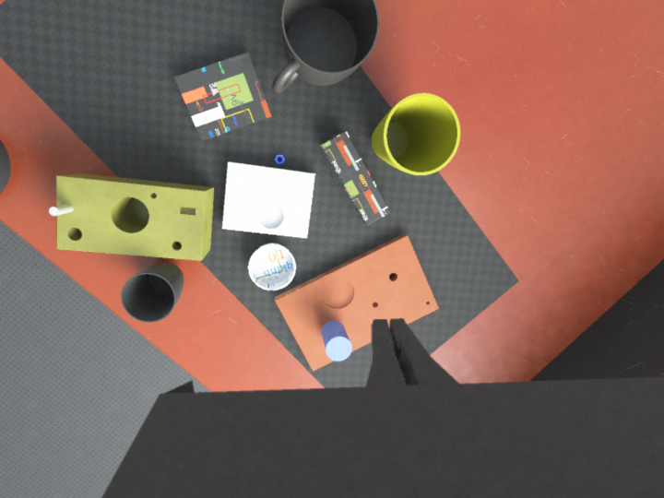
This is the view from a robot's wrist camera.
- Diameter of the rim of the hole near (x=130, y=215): 3.6 cm
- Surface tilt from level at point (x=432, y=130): 83 degrees
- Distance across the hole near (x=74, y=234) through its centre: 1.3 cm
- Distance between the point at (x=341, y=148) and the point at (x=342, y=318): 20.1 cm
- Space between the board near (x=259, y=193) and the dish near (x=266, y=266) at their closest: 1.2 cm
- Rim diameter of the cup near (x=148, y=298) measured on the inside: 4.9 cm
